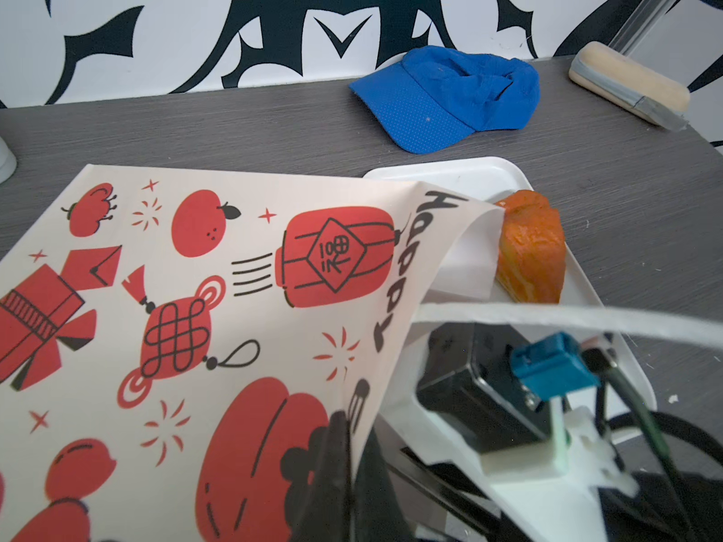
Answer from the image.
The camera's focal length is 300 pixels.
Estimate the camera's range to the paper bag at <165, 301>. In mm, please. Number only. 160
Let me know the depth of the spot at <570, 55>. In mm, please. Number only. 606
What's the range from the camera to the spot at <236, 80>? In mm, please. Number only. 426
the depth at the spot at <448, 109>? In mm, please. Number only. 400
